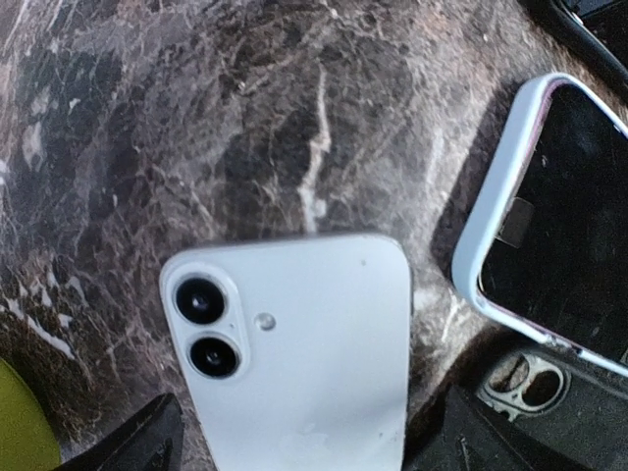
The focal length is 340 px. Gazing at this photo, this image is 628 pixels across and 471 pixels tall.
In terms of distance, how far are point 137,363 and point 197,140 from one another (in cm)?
7.8

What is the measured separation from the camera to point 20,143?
86mm

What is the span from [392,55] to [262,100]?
0.04 metres

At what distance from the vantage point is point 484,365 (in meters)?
0.10

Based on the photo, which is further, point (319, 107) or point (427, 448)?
point (427, 448)

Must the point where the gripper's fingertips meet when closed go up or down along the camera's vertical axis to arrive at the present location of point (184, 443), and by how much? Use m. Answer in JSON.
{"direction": "down", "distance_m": 0.028}

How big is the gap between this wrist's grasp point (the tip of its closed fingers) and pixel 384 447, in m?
0.04

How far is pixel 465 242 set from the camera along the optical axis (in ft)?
0.28

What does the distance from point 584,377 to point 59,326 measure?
0.675 ft

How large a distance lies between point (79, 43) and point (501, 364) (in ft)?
0.58

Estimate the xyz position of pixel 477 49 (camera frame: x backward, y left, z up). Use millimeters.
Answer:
(-80, -51, 55)

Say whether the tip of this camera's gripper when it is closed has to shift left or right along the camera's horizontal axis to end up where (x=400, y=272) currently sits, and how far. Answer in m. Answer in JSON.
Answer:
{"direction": "right", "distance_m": 0.023}

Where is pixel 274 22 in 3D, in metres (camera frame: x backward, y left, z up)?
(-0.079, 0.009, 0.059)

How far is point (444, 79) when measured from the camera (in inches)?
3.25

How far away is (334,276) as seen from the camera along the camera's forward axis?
87mm

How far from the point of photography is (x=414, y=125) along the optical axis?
8.6 centimetres

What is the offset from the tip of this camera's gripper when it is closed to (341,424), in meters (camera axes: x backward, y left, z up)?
(-0.006, -0.009, -0.007)

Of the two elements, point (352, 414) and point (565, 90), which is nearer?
point (565, 90)

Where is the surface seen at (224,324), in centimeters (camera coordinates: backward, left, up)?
(-8.8, 2.2, -2.4)

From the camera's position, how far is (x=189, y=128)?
86 millimetres

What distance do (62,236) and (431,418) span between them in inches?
5.75

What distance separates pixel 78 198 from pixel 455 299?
4.85 inches

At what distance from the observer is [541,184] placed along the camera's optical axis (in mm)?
76

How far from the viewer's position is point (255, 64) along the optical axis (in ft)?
0.27
